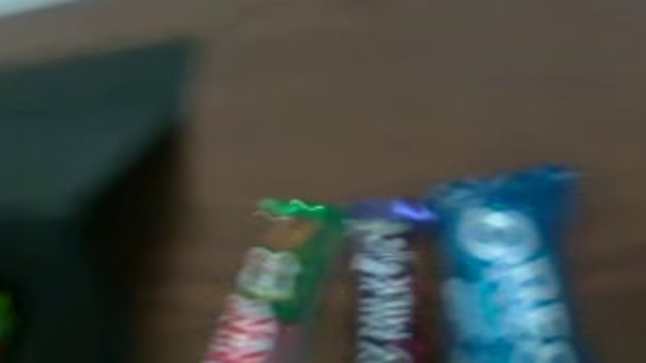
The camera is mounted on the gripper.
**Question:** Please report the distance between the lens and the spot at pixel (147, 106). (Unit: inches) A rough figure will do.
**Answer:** approx. 17 inches

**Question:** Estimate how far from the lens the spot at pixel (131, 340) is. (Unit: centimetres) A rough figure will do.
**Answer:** approx. 33 centimetres

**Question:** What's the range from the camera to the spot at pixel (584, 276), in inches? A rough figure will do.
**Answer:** approx. 13 inches

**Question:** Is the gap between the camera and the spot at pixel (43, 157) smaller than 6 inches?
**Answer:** no

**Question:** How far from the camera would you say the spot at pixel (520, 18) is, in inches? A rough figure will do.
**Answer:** approx. 18 inches

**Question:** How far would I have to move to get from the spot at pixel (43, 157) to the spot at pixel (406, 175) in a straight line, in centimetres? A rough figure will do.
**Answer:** approx. 19 centimetres

